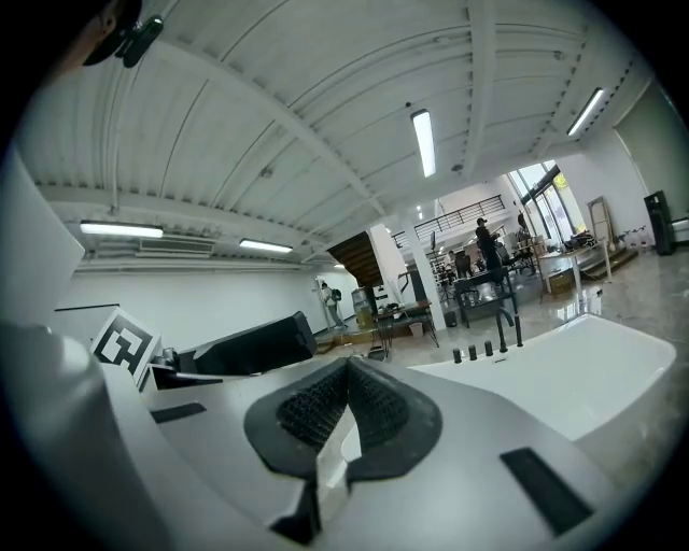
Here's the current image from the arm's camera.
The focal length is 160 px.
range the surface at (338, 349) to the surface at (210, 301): 3.06 meters
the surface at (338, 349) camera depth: 3.85 meters
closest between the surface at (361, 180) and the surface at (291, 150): The surface at (291, 150)
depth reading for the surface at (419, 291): 3.51 meters
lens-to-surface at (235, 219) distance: 2.13 meters
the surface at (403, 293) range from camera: 3.83 meters
